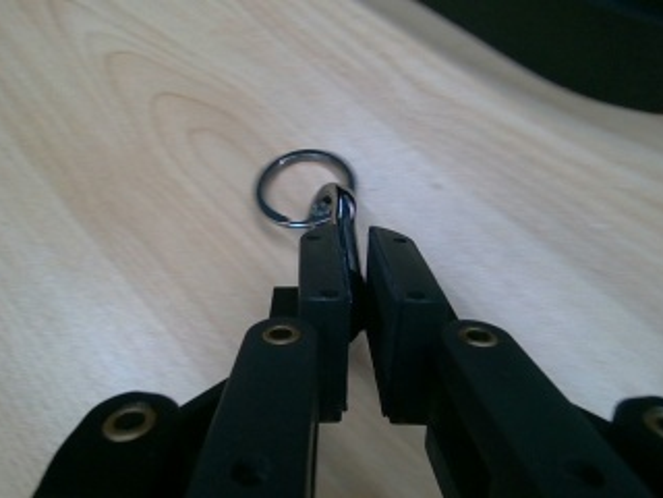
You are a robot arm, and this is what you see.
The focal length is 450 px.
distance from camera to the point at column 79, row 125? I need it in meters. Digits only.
0.152

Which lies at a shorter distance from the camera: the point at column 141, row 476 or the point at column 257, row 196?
point at column 141, row 476

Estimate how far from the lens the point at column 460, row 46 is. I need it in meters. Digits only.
0.155

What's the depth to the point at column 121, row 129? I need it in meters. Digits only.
0.150

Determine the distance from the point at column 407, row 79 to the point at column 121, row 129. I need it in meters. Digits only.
0.098

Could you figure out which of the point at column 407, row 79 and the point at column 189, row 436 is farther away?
point at column 407, row 79

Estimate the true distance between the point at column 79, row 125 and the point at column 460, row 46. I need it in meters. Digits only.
0.134

